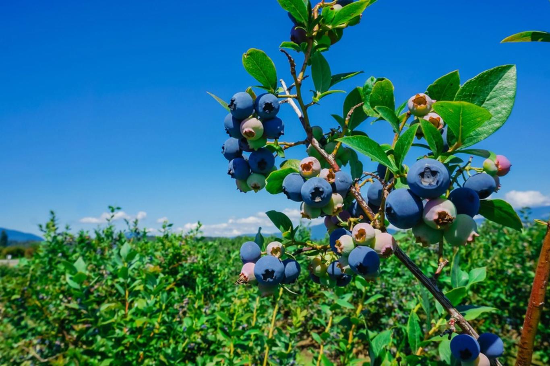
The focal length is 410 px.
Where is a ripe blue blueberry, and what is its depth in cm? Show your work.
Location: (428, 178)
Edges: (407, 174), (450, 183)
Apparent span = sqrt((450 - 407)**2 + (183 - 174)**2) = 44 px
Actual span ~ 1.7 cm
Depth = focal length * actual span / apparent span = 410 * 1.7 / 44 = 15.8 cm
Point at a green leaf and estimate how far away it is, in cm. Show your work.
Location: (491, 98)
Edges: (472, 144), (501, 66)
Apparent span = sqrt((501 - 472)**2 + (144 - 66)**2) = 83 px
Actual span ~ 3.4 cm
Depth = focal length * actual span / apparent span = 410 * 3.4 / 83 = 16.8 cm
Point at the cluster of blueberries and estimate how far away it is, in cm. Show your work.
Location: (251, 139)
Edges: (247, 190), (259, 95)
Apparent span = sqrt((259 - 247)**2 + (190 - 95)**2) = 96 px
Actual span ~ 5.2 cm
Depth = focal length * actual span / apparent span = 410 * 5.2 / 96 = 22.2 cm
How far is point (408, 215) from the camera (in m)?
0.162
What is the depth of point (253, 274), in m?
0.213
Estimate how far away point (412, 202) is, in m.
0.162
